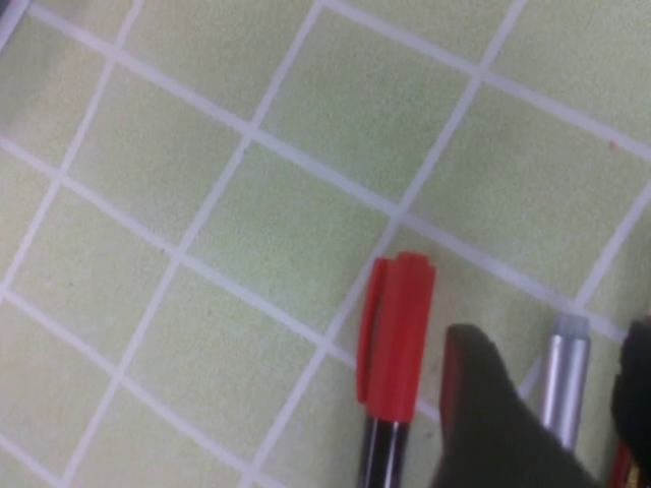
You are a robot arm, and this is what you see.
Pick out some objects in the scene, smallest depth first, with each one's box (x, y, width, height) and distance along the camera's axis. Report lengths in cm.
silver pen: [540, 314, 50, 137], 14.7 cm
red pen: [356, 252, 79, 236], 15.2 cm

